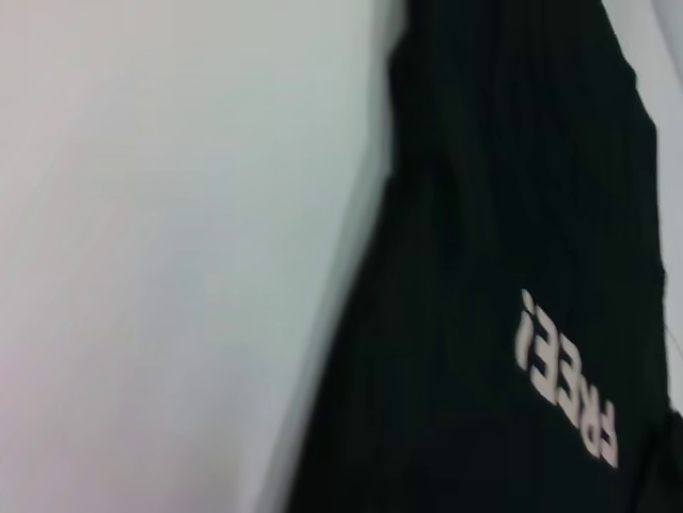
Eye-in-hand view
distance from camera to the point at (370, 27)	30.4 centimetres
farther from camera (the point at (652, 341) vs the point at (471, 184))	The point at (652, 341)
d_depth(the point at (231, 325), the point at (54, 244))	4.2 centimetres
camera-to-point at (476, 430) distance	31.2 centimetres
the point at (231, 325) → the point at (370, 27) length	17.3 centimetres
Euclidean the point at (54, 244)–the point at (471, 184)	22.4 centimetres
